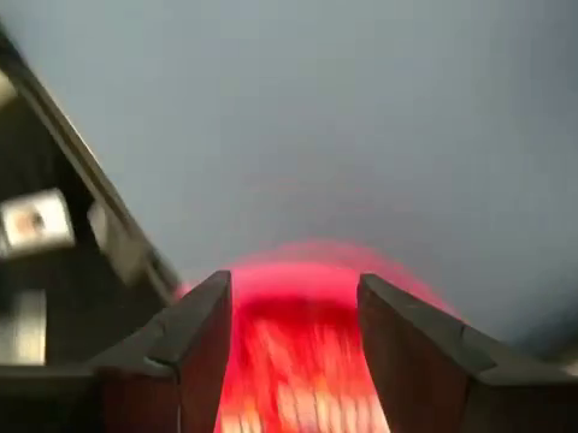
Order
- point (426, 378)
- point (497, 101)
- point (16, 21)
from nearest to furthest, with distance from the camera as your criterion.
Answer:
point (426, 378), point (497, 101), point (16, 21)

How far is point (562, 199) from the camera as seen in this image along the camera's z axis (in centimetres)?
22.7

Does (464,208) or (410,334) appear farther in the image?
(464,208)

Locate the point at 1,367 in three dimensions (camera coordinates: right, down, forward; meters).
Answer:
(-0.026, 0.014, 0.034)

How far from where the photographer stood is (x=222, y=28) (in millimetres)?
265

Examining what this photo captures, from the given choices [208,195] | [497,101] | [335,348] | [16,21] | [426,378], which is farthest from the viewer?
[16,21]

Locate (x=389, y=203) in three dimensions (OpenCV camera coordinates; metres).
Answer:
(0.062, -0.008, 0.248)

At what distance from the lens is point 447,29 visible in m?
0.234

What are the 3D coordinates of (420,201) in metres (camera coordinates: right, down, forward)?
(0.080, -0.009, 0.244)

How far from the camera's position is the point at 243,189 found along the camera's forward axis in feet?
0.881

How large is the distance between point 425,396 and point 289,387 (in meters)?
0.196

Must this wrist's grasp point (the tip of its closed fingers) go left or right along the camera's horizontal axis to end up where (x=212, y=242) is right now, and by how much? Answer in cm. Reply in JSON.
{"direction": "left", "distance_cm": 5.8}

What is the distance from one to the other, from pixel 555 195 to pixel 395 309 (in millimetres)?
194

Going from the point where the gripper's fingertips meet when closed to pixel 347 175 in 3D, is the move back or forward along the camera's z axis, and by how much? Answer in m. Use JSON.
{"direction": "forward", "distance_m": 0.143}

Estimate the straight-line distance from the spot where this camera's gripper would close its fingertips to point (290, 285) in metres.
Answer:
0.153

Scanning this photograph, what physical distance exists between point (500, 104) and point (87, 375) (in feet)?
0.830

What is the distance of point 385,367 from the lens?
0.088 meters

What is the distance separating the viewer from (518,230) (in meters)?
0.233

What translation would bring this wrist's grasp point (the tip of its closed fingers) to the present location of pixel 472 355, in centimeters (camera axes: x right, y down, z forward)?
(2.7, 0.3, -4.5)

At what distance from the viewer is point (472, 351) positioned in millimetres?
66

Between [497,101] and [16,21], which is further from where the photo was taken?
[16,21]

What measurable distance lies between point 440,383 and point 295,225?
197 millimetres

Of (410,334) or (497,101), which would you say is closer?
(410,334)

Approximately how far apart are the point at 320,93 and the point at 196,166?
99 millimetres

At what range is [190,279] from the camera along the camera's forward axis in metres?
0.282

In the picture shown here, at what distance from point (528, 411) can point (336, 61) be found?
234 mm

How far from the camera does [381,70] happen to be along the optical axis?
24.4cm
